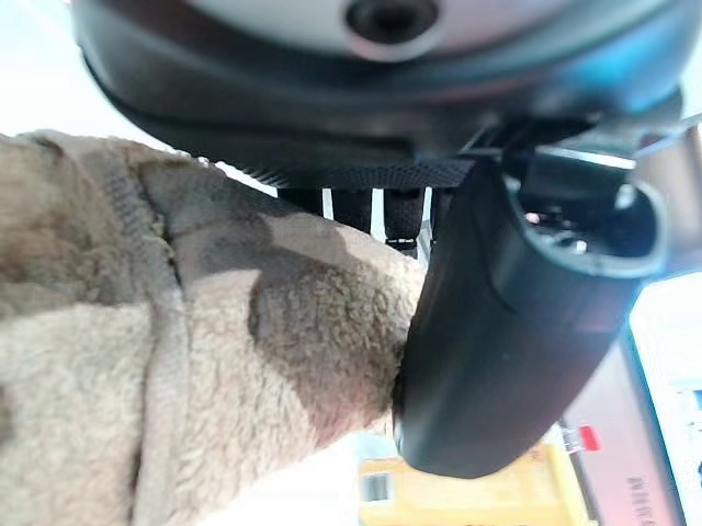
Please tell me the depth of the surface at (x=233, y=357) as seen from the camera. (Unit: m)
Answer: The depth is 0.071 metres.
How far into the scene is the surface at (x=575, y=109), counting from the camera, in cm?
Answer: 4.5 centimetres from the camera.
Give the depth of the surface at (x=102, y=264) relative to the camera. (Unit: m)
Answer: Looks like 0.068 metres.
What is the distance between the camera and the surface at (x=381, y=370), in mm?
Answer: Looks like 76 millimetres.
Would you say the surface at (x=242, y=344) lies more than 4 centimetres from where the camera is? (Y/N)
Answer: Y.
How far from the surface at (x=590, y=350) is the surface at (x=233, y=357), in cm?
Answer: 6.6 centimetres or so.
